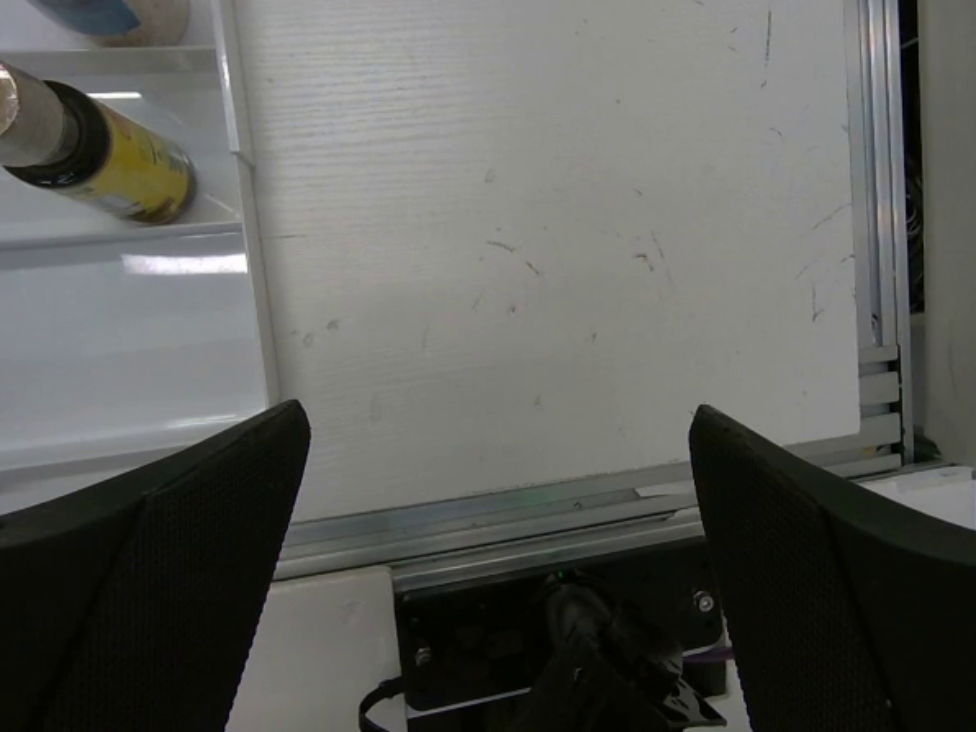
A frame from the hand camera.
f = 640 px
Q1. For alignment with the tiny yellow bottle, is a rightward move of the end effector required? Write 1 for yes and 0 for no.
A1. 0

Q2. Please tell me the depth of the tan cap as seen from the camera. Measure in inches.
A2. 7.1

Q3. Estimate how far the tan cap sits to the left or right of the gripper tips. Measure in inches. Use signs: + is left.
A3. 5.3

